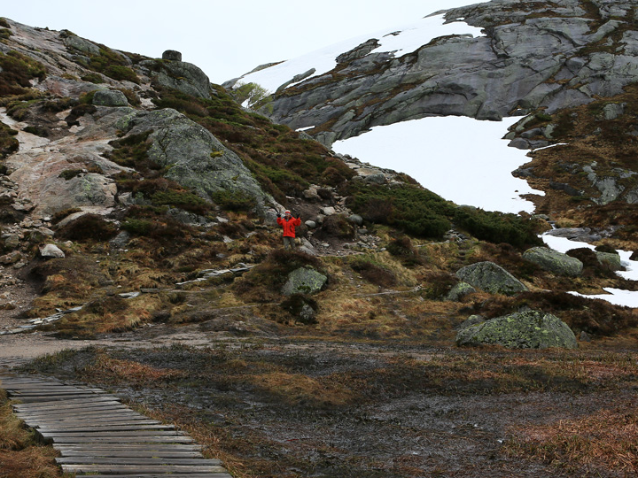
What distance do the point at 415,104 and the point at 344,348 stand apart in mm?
70943

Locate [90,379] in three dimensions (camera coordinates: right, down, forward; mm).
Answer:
(-4949, 3057, 10964)

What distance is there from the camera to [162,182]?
27676mm

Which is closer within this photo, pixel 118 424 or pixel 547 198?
pixel 118 424

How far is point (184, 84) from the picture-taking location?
173 ft

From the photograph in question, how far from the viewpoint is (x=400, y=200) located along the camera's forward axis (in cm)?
3446

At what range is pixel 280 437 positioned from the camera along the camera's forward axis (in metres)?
8.13

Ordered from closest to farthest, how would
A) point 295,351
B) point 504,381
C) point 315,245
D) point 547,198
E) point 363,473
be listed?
point 363,473 < point 504,381 < point 295,351 < point 315,245 < point 547,198

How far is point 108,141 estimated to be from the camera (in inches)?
1277

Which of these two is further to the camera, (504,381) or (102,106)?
(102,106)

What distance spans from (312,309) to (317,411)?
9.91 metres

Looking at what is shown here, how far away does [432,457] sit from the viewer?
729cm

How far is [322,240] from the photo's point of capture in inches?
1117

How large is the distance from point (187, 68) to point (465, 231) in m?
36.3

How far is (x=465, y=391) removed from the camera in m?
10.6

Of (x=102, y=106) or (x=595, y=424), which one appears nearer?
(x=595, y=424)

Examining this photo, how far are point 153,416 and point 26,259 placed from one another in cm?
1567

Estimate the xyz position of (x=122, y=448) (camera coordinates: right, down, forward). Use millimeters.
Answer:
(-2504, 2680, 6406)

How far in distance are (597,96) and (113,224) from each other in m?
74.0

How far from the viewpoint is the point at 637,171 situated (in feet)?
174

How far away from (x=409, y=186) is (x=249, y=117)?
1834cm

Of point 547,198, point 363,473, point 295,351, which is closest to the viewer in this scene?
point 363,473

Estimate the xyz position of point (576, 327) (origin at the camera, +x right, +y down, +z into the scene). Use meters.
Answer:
(9.51, 3.30, 18.34)
